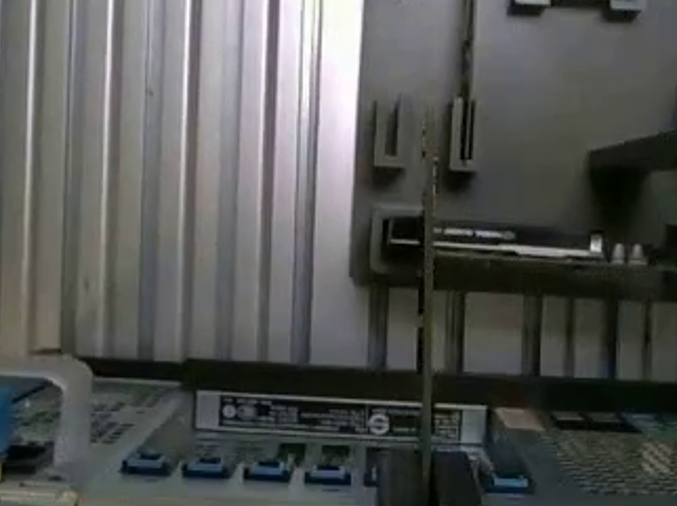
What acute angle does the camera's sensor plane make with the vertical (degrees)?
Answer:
89
